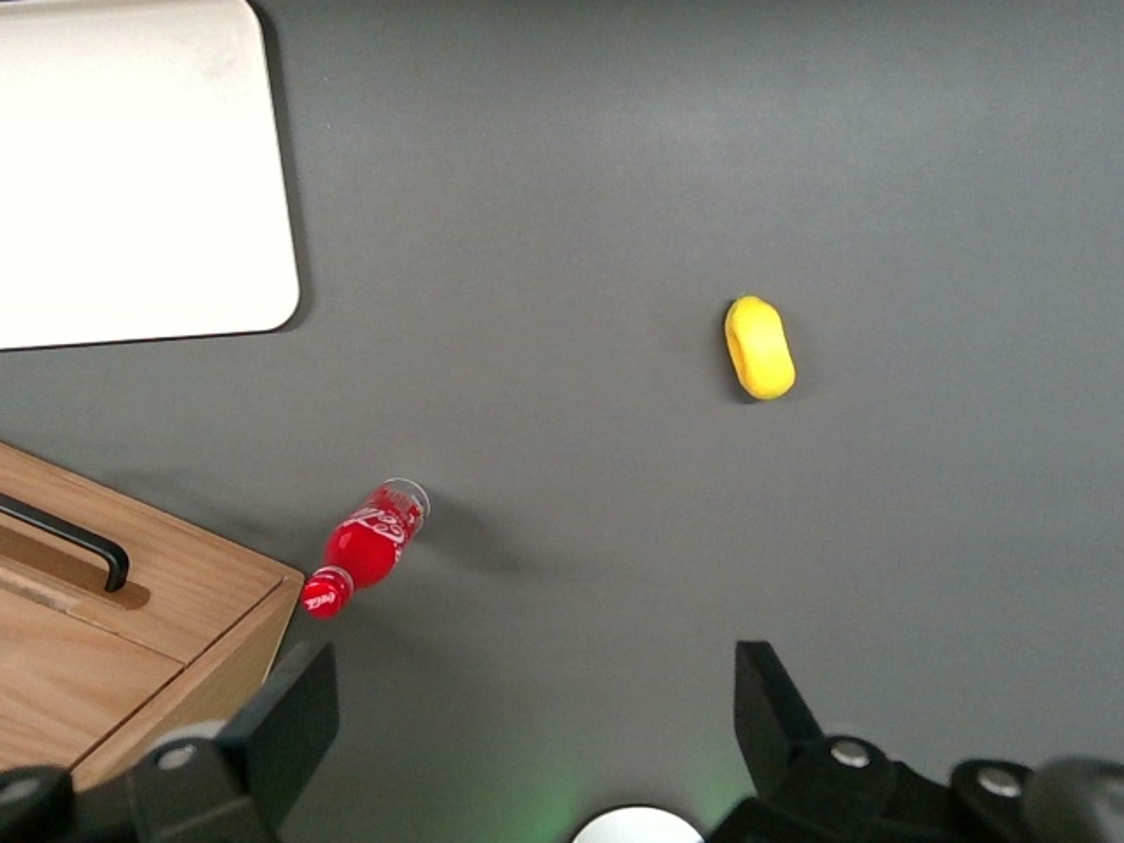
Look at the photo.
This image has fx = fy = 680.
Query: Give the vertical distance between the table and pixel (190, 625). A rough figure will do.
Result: 13 cm
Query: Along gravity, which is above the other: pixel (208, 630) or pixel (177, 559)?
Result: pixel (208, 630)
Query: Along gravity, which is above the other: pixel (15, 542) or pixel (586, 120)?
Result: pixel (15, 542)
